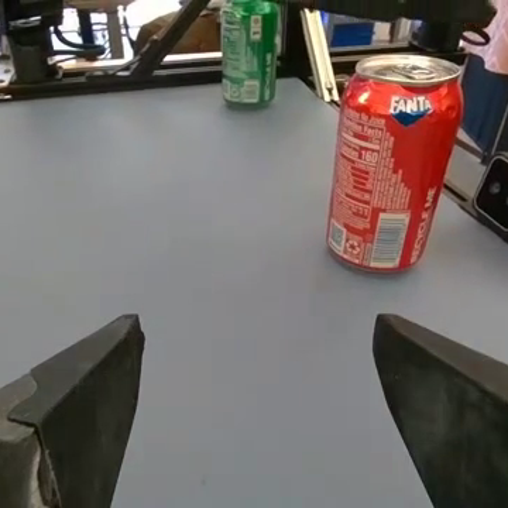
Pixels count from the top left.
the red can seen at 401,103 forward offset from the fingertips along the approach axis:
15.5 cm
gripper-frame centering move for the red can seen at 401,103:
right: 8.6 cm; up: 5.1 cm
